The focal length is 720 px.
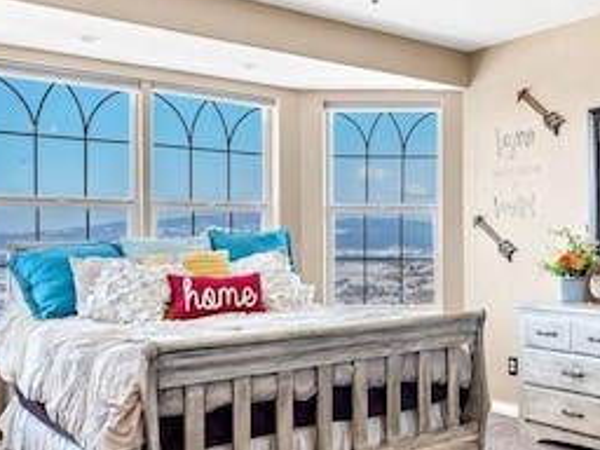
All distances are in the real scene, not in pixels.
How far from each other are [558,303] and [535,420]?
0.70 metres

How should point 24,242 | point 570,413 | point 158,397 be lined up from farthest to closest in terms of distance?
1. point 24,242
2. point 570,413
3. point 158,397

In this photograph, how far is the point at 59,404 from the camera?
3.11 m

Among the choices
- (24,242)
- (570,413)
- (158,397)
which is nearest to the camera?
(158,397)

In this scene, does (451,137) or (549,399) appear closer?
(549,399)

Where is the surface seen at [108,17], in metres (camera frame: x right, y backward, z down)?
(-0.89, -3.92, -1.01)

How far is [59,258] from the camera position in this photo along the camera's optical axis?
167 inches

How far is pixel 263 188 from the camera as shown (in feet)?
17.6

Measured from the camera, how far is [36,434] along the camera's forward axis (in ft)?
12.1

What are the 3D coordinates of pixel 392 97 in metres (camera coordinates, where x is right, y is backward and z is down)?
(0.70, -5.34, -0.93)

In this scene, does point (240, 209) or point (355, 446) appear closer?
point (355, 446)

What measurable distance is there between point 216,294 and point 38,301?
0.90 m

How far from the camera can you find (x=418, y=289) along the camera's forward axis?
5.30 m

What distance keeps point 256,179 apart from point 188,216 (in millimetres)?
557

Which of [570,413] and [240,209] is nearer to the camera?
[570,413]

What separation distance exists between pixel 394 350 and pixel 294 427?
552 mm

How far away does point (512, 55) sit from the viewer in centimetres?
482

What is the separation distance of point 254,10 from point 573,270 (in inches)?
93.7

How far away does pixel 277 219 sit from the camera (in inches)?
209

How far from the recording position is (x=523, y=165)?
4727 mm

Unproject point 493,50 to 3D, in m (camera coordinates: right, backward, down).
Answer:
(1.37, -4.98, -1.23)

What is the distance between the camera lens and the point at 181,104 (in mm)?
5159

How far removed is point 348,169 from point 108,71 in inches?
66.4
